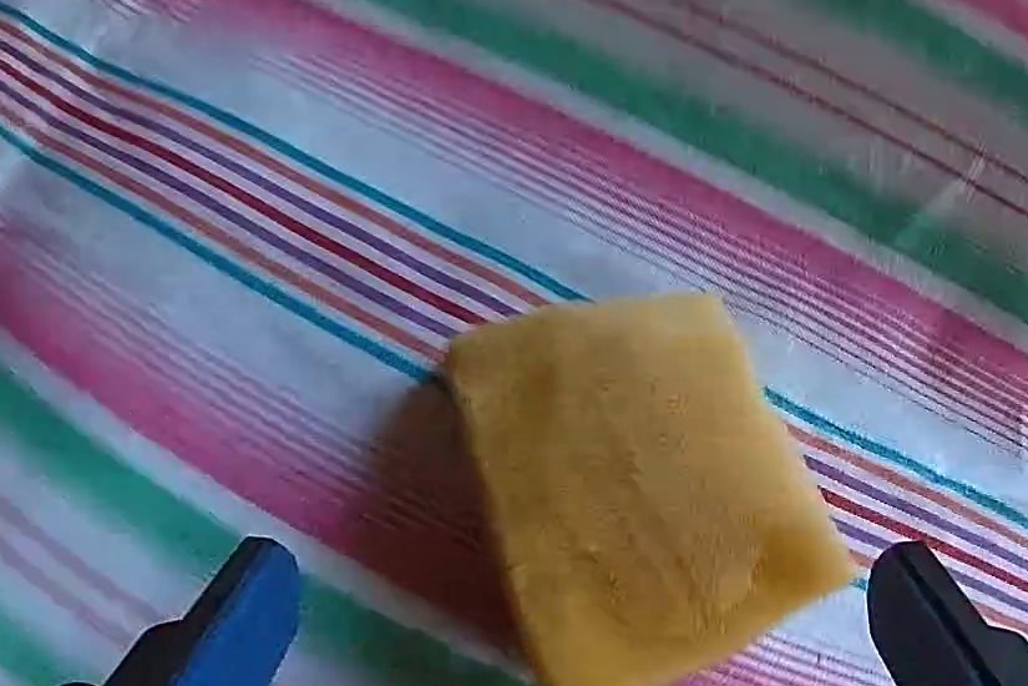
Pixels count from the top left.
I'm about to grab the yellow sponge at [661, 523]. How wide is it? 53 millimeters
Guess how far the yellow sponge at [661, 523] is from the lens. 125 millimeters
